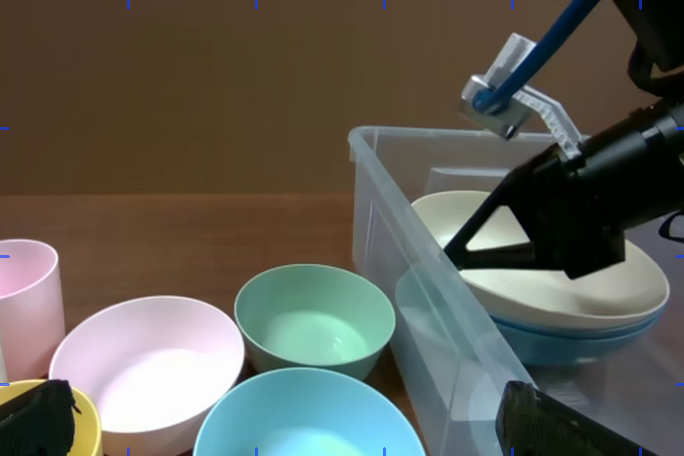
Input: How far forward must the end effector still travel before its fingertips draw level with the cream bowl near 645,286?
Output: approx. 22.8 cm
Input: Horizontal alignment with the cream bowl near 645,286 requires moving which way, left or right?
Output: right
